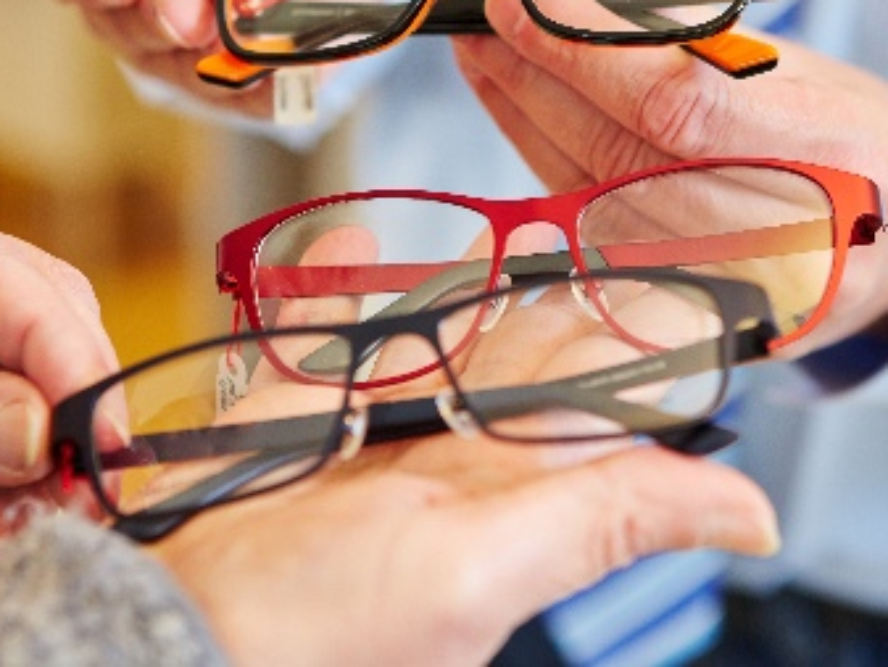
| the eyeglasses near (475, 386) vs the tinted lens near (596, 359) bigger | The eyeglasses |
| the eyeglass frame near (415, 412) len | 13.7 cm |
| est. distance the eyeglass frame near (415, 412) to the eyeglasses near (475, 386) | 1.3 cm |
